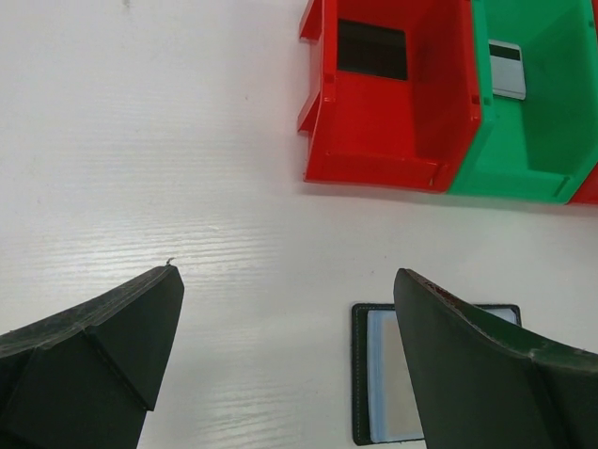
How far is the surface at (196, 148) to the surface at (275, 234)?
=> I'd say 9.2 centimetres.
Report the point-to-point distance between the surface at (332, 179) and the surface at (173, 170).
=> Somewhere around 12.2 centimetres.
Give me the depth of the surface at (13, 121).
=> It's 29.3 centimetres away.
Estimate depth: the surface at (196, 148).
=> 32.2 centimetres from the camera.
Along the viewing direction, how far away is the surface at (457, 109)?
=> About 30.6 centimetres from the camera.
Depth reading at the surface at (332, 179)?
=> Maybe 31.3 centimetres.
